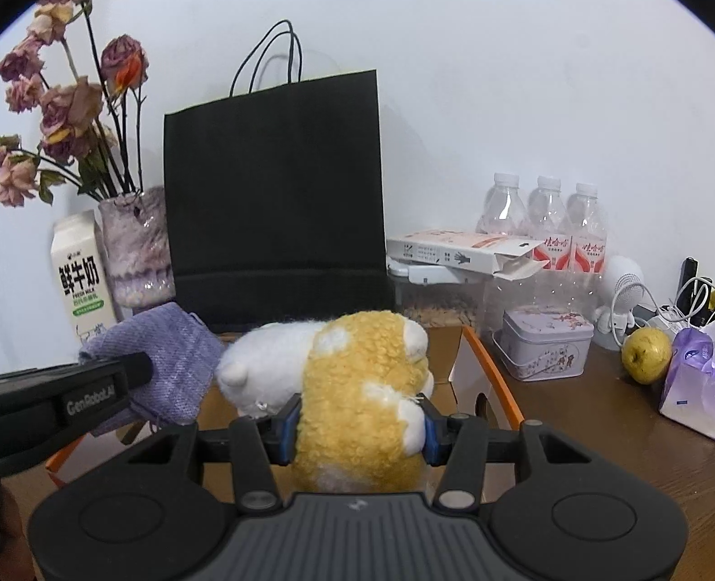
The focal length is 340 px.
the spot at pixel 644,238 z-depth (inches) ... 15.5
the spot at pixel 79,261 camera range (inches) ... 12.9
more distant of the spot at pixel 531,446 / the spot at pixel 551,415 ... spot at pixel 551,415
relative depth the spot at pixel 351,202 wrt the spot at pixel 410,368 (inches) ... 7.3
